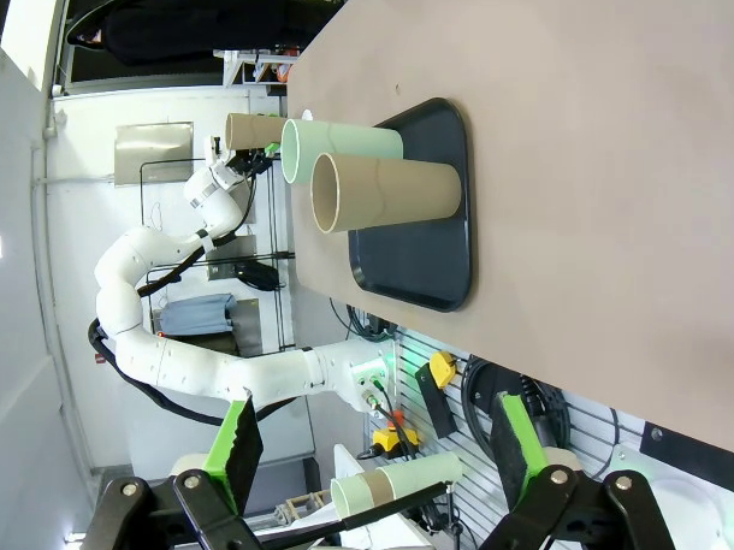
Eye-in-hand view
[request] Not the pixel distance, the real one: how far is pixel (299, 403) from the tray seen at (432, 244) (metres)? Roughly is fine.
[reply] 4.2 meters
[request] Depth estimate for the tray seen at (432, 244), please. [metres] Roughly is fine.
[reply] 0.6 meters
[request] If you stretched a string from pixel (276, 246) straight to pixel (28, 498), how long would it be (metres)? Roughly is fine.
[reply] 3.4 meters
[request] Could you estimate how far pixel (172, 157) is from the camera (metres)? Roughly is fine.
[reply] 3.9 meters
